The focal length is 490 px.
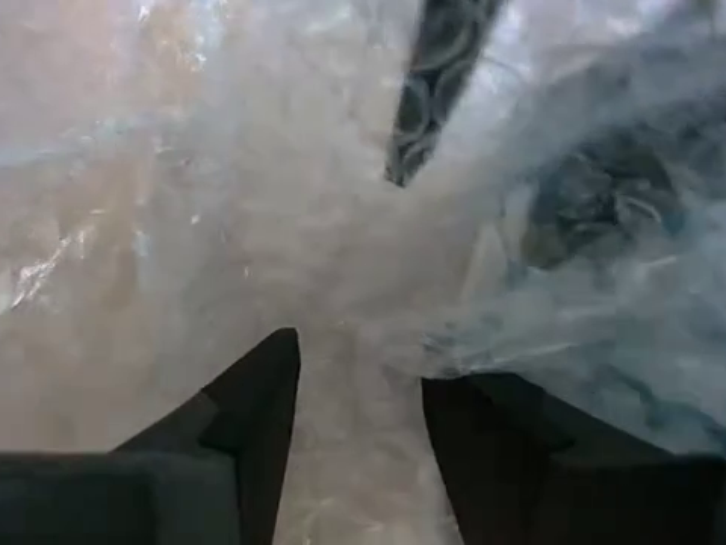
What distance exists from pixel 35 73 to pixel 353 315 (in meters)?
0.094

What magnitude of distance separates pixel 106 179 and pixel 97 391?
49 mm

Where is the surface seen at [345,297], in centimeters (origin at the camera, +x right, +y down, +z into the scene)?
(-0.4, 0.6, 10.9)

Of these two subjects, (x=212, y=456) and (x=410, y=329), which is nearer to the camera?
(x=212, y=456)

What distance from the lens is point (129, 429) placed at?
0.104 m

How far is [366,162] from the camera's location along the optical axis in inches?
4.30

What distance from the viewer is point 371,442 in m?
0.104

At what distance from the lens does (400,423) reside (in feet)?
0.338

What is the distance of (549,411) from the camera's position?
0.071 metres

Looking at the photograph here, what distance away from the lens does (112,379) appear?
0.106 meters

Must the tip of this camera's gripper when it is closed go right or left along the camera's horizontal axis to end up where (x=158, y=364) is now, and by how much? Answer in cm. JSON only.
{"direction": "left", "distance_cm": 4.9}

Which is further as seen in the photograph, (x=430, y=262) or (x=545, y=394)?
(x=430, y=262)

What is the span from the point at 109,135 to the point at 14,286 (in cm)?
4.1

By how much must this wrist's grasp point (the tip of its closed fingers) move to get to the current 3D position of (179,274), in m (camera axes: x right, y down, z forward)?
(-0.044, -0.018, 0.001)

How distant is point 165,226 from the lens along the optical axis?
11.1 centimetres

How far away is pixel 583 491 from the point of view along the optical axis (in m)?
0.053

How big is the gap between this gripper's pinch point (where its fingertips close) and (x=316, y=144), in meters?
0.049

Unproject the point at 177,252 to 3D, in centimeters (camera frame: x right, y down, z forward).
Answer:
(-4.3, -0.5, 11.1)

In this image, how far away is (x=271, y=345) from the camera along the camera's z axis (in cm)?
9.1

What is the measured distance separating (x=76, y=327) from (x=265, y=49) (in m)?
0.077

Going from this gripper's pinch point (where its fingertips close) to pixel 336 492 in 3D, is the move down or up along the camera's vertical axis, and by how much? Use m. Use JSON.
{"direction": "down", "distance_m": 0.028}

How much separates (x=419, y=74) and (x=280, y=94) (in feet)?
0.104

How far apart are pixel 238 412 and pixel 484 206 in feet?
0.229

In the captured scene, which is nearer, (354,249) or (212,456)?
(212,456)

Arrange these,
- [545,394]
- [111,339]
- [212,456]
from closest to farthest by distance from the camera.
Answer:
[212,456] → [545,394] → [111,339]

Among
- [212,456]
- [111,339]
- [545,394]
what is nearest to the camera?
[212,456]

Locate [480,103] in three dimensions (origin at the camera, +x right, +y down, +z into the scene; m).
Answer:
(0.026, -0.038, 0.112)
